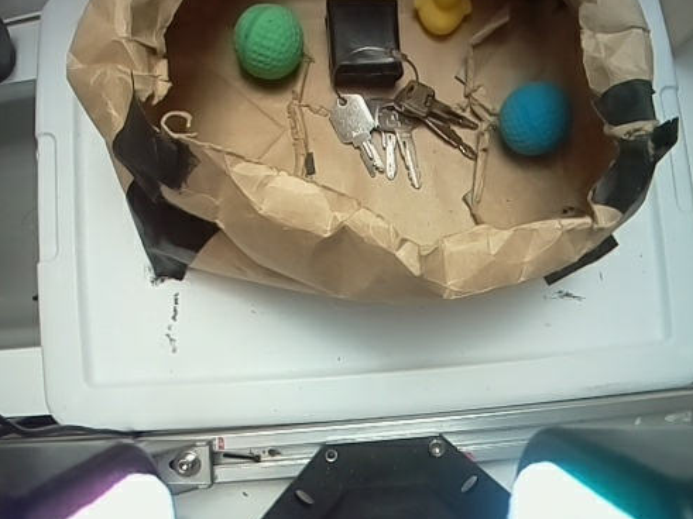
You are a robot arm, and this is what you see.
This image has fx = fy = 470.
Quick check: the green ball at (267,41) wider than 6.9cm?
no
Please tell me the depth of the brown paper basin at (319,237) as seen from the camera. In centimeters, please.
About 17.6cm from the camera.
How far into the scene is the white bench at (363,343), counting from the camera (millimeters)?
280mm, roughly.
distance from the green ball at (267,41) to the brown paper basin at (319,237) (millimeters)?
I get 151mm.
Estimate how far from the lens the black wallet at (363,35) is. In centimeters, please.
It's roughly 26.7cm from the lens.
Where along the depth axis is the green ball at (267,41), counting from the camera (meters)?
It's roughly 0.257m from the lens.
